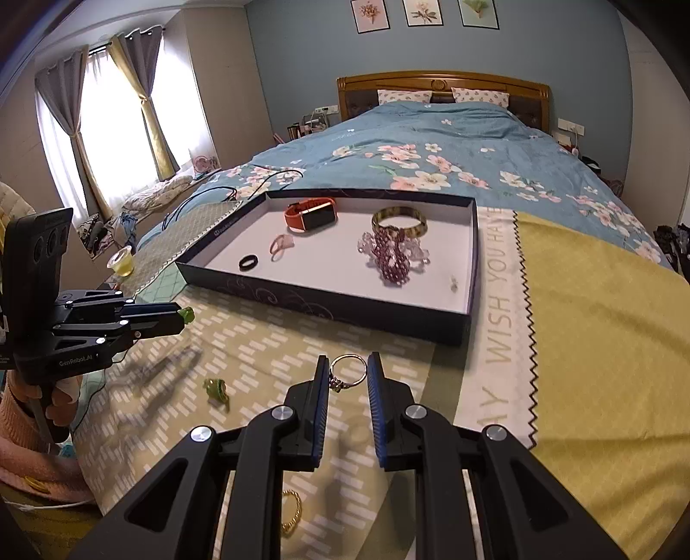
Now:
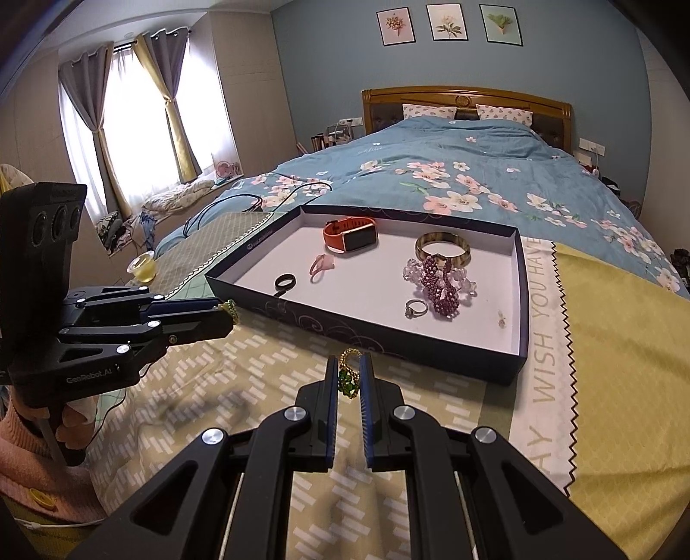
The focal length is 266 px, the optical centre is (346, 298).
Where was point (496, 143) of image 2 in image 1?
[472, 125]
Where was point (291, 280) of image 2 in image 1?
[254, 260]
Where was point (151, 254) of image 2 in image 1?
[129, 249]
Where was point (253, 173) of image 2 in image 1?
[229, 166]
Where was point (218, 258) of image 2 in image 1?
[188, 246]
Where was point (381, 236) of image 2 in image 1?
[340, 214]
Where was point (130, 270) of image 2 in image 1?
[109, 266]
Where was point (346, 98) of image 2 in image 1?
[322, 88]
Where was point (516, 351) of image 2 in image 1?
[465, 311]
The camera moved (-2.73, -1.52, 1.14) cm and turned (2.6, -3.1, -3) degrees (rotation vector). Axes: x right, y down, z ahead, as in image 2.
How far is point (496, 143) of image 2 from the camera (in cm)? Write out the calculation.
Same point in image 1: (472, 125)
Lens distortion: too large to triangulate
Depth ≈ 120.2 cm
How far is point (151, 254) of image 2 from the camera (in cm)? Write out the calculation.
Same point in image 1: (129, 249)
Lens distortion: too large to triangulate
Depth ≈ 34.1 cm
